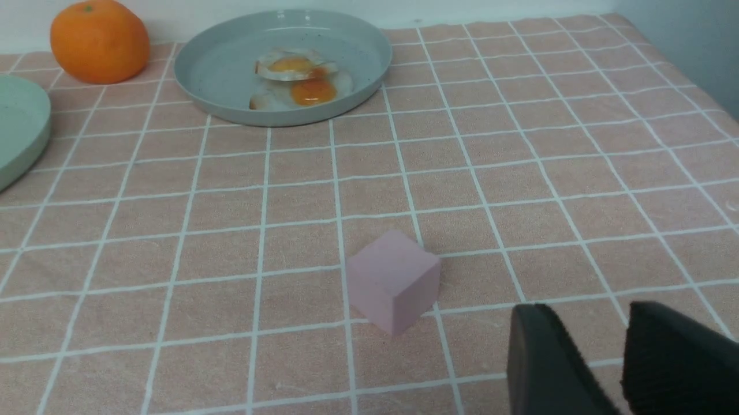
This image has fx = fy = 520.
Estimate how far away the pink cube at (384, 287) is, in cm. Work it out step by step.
Real size: about 4.8 cm
Opposite edges: (361, 313), (421, 246)
Apparent size = sqrt((421 - 361)^2 + (313 - 246)^2) = 90 px
Depth = focal length * real size / apparent size = 520 * 4.8 / 90 = 27.7 cm
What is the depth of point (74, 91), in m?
0.456
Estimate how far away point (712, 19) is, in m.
0.569
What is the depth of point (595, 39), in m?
0.506
